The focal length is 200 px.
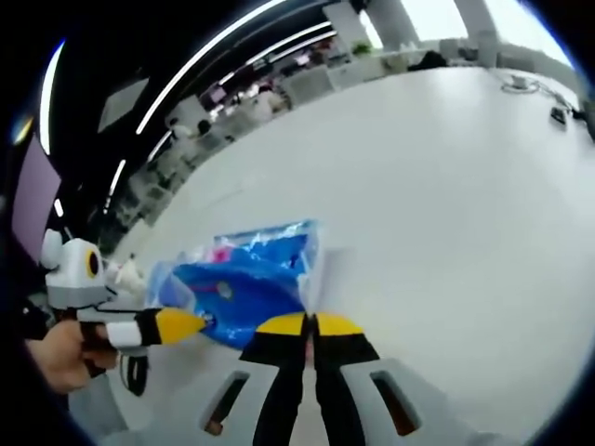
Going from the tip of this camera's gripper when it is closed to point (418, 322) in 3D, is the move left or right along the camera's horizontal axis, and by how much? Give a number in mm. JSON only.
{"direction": "right", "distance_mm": 60}

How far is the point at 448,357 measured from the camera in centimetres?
7.4

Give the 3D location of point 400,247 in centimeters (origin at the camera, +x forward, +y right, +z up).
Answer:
(14.2, 7.3, -1.7)

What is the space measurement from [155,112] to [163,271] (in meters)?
5.75

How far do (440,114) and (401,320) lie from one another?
329mm

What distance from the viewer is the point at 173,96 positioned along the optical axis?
3386 millimetres

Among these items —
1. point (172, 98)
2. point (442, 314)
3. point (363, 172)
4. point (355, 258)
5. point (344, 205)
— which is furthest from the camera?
point (172, 98)

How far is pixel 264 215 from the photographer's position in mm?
268

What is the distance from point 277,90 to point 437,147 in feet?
9.56

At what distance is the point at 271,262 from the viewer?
14.7 cm

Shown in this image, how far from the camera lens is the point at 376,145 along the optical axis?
0.26m

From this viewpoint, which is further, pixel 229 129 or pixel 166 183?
pixel 166 183

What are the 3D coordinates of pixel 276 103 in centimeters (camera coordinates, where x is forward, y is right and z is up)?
(233.8, -42.1, 171.3)

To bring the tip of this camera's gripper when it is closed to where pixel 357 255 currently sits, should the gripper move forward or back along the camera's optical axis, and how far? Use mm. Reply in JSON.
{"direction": "forward", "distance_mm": 30}

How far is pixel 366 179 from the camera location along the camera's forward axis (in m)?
0.21

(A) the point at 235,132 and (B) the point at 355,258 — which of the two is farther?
(A) the point at 235,132

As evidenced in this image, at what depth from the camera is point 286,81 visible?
1.57m

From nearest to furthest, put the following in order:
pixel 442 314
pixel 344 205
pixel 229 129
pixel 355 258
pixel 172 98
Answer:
pixel 442 314, pixel 355 258, pixel 344 205, pixel 229 129, pixel 172 98

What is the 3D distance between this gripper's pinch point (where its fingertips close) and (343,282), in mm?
28

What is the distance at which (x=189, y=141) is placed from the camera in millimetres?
2738

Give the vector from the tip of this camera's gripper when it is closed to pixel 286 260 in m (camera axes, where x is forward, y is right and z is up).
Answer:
(0.017, -0.026, 0.030)

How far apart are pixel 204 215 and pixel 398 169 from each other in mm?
392

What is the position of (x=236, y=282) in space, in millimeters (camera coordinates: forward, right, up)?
(143, -55, -44)

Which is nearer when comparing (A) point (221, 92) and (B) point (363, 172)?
(B) point (363, 172)

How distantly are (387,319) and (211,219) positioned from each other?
354mm

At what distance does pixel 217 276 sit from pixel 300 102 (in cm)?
211.4

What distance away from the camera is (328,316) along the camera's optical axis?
4.08 inches
